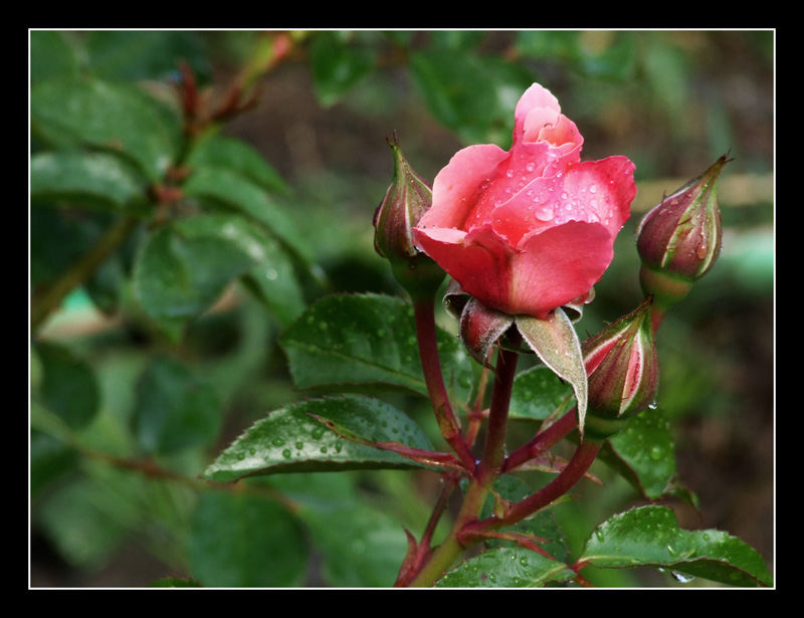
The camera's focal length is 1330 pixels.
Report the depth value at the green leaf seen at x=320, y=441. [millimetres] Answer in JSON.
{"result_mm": 403}

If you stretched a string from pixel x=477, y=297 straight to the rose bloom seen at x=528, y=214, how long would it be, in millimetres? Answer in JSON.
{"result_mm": 27}

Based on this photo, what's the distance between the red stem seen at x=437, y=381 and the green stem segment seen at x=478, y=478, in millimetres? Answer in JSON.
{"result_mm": 32}

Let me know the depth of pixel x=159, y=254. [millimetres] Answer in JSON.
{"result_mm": 556}

